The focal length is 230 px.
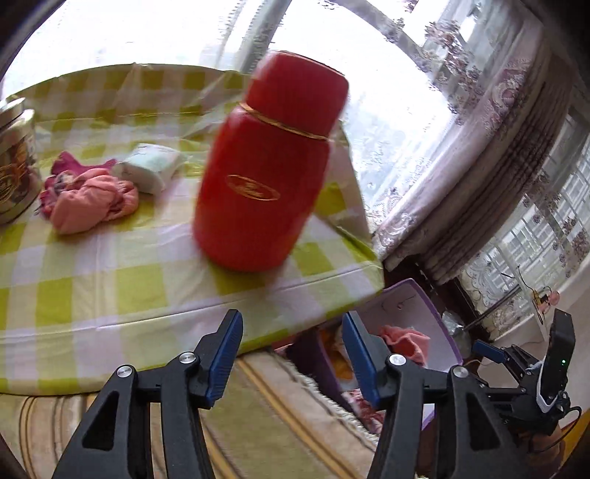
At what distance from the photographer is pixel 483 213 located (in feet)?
3.726

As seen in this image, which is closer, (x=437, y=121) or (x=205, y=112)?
(x=205, y=112)

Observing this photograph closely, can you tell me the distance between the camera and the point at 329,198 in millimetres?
389

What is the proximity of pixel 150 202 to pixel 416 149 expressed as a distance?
1.124m

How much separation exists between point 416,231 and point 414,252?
57.7 cm

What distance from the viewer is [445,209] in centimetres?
97.1

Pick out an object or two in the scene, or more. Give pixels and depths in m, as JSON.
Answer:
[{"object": "worktop", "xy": [111, 280], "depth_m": 0.182}]

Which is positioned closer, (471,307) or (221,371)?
(221,371)

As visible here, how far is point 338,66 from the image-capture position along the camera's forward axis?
21.36 inches

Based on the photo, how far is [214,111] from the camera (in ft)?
1.468

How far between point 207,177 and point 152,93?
42.9 centimetres

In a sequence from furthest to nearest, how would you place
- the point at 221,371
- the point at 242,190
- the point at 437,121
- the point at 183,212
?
the point at 437,121 → the point at 183,212 → the point at 242,190 → the point at 221,371

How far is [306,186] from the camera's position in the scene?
0.662 ft

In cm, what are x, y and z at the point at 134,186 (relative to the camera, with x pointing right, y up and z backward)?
(-21.5, 9.4, -24.8)

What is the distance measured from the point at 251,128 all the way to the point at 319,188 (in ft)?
0.304

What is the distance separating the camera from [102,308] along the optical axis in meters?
0.161

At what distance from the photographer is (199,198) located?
223 millimetres

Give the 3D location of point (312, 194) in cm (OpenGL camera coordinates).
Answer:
(2.1, 5.9, -21.8)
